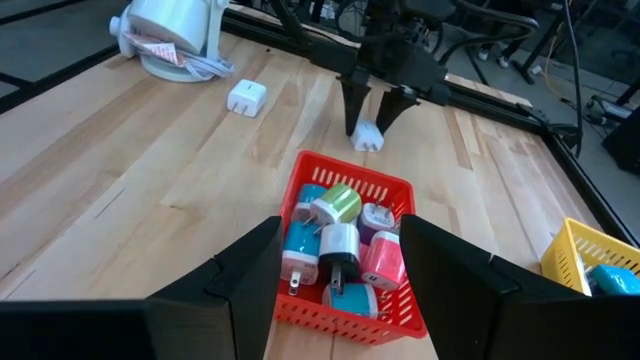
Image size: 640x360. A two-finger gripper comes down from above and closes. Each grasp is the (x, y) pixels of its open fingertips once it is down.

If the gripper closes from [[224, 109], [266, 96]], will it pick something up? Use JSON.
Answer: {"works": true}

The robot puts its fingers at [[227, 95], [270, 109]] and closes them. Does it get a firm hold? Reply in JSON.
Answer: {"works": true}

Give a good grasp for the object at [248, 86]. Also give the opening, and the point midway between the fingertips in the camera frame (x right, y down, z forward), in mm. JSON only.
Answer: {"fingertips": [[221, 90], [278, 112]], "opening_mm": 85, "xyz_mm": [-94, -103, 445]}

